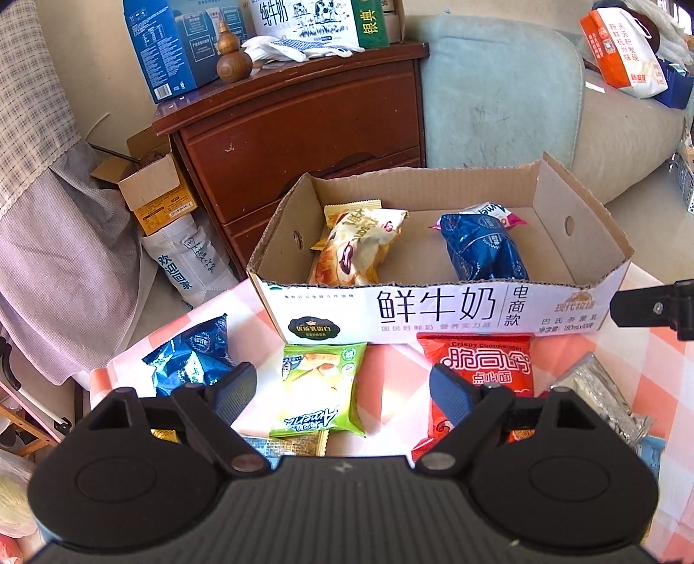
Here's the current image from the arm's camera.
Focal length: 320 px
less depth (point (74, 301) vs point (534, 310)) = point (534, 310)
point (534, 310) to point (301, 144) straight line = 438 mm
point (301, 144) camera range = 493 mm
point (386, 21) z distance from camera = 405 mm
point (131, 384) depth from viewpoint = 272 mm
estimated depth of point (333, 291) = 218 mm
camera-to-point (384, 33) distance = 380 mm
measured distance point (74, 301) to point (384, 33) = 702 mm
